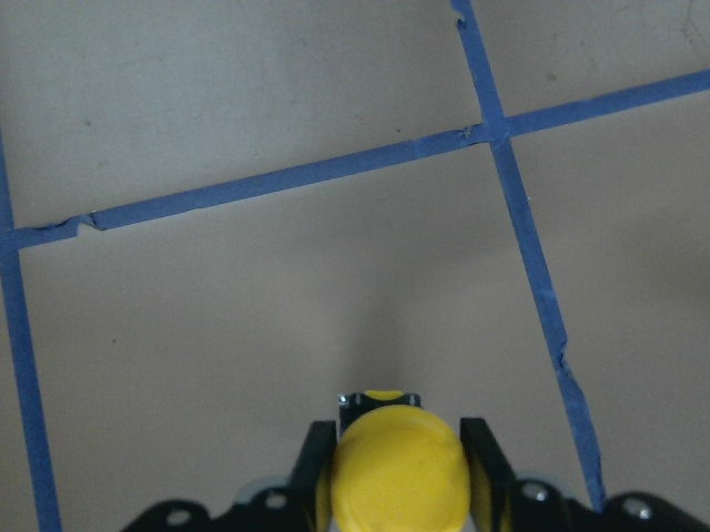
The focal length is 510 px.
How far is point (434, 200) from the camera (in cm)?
24.2
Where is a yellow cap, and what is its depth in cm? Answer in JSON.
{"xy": [401, 470], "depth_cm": 14.0}
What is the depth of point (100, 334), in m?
0.24
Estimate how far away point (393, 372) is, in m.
0.23
